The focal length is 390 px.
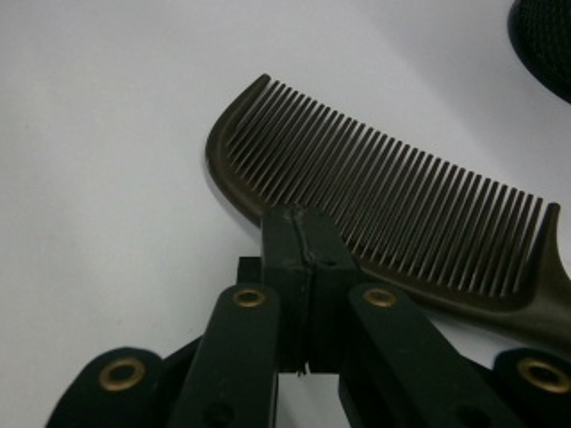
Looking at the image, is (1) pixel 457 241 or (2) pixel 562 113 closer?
(1) pixel 457 241

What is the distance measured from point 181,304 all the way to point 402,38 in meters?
0.134

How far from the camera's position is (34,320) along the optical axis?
0.099 meters

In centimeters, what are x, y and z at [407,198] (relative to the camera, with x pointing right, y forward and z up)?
(3.5, 11.3, 0.4)

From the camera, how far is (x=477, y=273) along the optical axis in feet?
0.340

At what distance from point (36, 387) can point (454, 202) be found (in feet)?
0.401

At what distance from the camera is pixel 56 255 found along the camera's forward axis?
0.107m

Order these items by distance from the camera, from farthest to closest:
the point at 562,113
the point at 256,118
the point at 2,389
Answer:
the point at 562,113
the point at 256,118
the point at 2,389

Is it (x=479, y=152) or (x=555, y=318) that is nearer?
(x=555, y=318)

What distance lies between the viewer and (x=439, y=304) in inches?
3.92

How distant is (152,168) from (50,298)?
0.159ft

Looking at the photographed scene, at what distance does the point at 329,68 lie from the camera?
0.149 metres

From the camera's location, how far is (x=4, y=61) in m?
0.135

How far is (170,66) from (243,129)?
0.044m

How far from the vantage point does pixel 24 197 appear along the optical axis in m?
0.114

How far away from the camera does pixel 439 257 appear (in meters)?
0.105

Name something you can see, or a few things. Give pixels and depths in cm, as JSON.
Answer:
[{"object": "dark brown comb", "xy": [382, 191], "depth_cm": 11.4}]

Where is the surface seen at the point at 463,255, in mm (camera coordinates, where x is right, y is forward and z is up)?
(47, 106, -11)
